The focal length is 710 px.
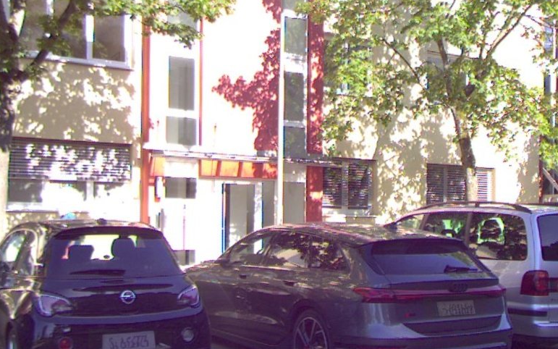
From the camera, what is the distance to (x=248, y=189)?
20.7 meters

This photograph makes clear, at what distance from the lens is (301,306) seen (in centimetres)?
673

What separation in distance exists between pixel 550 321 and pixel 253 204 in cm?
1204

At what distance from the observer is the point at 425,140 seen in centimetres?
2207

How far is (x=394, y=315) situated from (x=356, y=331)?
0.38 m

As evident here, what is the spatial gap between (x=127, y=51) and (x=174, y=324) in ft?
41.3

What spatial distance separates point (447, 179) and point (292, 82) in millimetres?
9378

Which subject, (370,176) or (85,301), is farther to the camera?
(370,176)

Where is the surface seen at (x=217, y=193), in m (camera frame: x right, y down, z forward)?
(-1.56, 0.49, 18.22)

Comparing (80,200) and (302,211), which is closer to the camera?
(80,200)

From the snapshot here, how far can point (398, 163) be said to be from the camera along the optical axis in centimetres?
2154

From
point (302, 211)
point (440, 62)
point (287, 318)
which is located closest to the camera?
point (287, 318)

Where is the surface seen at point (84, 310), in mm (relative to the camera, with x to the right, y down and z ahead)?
(-1572, 1065, 5763)

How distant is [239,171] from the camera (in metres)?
18.3

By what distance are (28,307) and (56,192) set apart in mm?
11661

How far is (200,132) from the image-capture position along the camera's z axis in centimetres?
1790

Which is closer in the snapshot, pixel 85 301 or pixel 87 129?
pixel 85 301

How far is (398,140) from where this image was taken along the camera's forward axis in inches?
850

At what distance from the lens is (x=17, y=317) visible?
18.5 feet

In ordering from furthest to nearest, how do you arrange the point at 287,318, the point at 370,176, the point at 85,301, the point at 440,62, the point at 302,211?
the point at 370,176 → the point at 302,211 → the point at 440,62 → the point at 287,318 → the point at 85,301

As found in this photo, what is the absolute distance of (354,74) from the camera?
15.6 meters

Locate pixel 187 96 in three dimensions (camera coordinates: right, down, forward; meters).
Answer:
(-2.48, -2.03, 19.66)

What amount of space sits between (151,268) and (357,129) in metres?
15.2
